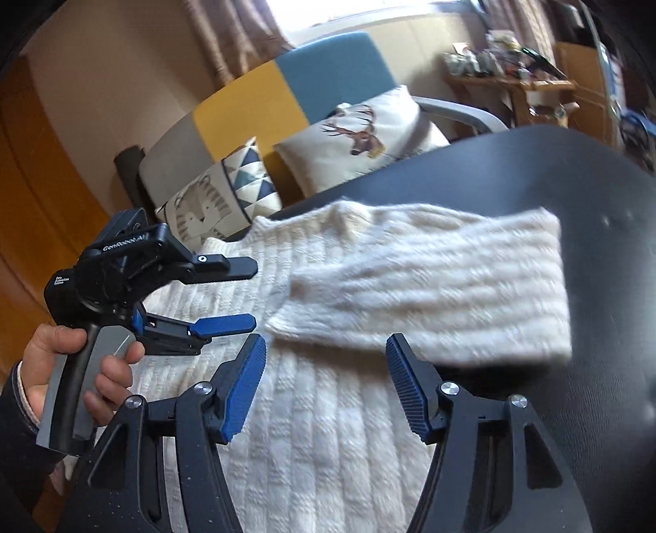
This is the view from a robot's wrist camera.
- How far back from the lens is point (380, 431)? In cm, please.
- Depth: 12.0 cm.
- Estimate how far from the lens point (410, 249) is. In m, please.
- The camera is 0.192 m from point (410, 249).
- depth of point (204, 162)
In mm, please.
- The camera is 831 mm from point (204, 162).
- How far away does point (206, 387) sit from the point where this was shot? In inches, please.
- Estimated at 3.0 in.
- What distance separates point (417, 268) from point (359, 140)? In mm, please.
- Looks like 639 mm.
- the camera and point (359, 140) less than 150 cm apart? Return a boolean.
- true
